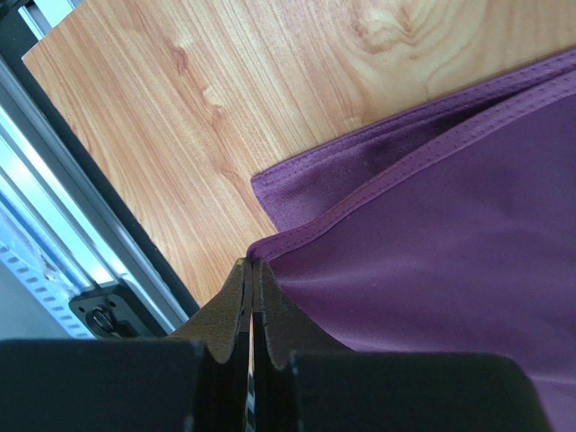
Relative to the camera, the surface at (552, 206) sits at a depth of 0.155 m.
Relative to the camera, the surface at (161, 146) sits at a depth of 0.198 m.
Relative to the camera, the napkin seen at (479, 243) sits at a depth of 0.170 m.
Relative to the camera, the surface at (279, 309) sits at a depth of 0.095 m.
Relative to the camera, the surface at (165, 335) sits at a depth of 0.295 m.
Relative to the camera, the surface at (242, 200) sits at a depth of 0.203 m.
